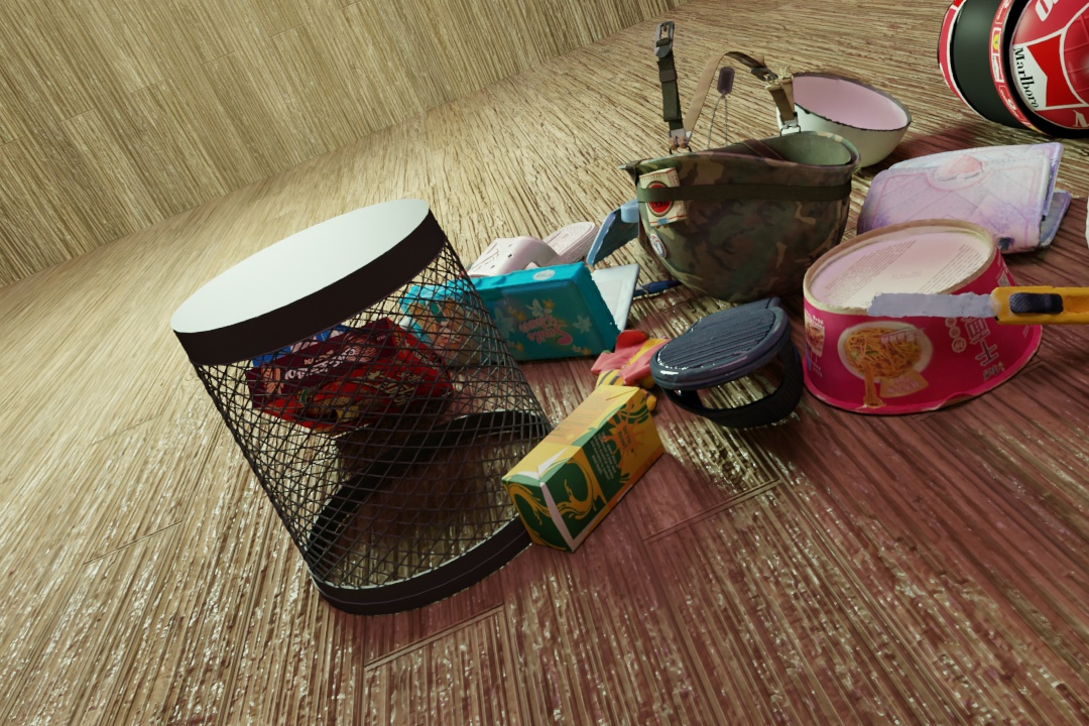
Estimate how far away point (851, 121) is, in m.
1.024
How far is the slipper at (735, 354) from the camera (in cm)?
69.7
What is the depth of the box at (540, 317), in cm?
94.4
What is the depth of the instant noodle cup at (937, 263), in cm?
68.6
